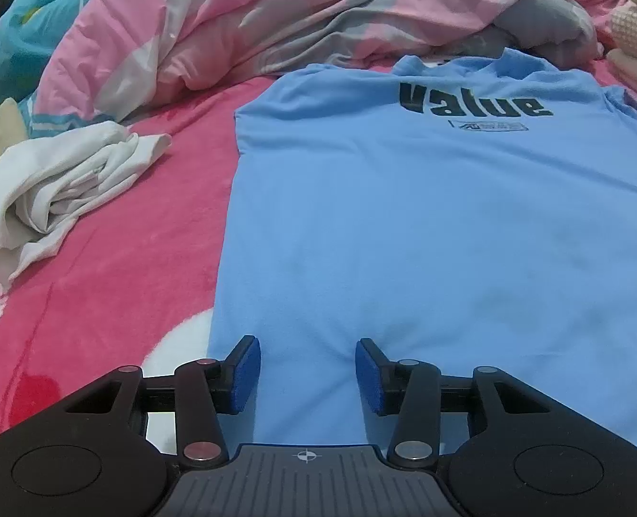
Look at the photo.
Query: camera-to-point at (179, 106) minus camera-to-point at (206, 332)?
Result: 249 mm
Query: Is the camera closer to the point at (211, 276) than to the crumpled white garment at (64, 184)?
Result: Yes
Query: Does the point at (183, 193) appear closer to the camera than the point at (373, 84) in this picture?
Result: Yes
Query: depth of the point at (535, 78)
Result: 335 mm
